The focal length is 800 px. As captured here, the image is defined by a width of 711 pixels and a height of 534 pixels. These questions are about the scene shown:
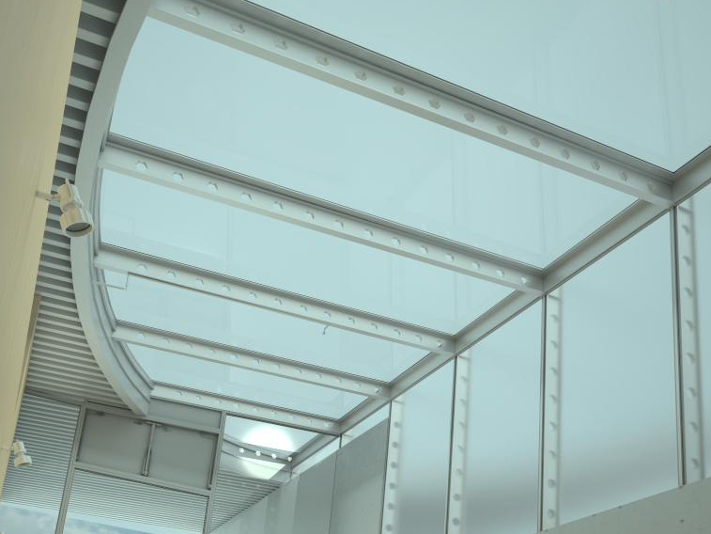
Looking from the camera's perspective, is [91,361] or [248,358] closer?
[91,361]

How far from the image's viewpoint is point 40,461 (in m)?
10.4

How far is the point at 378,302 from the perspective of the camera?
9.35 meters

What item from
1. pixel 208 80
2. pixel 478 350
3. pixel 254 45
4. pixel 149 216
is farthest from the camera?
pixel 478 350

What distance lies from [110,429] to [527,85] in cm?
745

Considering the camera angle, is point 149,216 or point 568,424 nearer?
point 568,424

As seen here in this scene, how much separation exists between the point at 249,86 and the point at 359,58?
868 mm

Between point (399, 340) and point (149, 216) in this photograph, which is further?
point (399, 340)

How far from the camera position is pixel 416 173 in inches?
292

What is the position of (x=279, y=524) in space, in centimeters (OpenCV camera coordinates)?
(-114, 372, 1144)

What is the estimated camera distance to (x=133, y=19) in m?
5.36

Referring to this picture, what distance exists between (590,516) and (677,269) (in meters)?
2.15

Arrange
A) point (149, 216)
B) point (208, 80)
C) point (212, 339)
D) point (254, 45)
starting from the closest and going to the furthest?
point (254, 45) < point (208, 80) < point (149, 216) < point (212, 339)

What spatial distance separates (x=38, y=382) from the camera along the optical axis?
417 inches

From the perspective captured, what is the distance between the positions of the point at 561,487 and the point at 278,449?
580cm

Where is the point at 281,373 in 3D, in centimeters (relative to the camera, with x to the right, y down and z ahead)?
(-99, 137, 1070)

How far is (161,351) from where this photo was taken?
10735 mm

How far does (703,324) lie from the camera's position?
6.41 meters

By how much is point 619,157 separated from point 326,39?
261 centimetres

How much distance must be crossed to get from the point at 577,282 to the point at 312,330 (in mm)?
3325

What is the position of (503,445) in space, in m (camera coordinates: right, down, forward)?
(1.57, 1.81, 8.29)

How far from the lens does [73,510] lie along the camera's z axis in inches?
405

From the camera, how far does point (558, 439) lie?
24.6ft
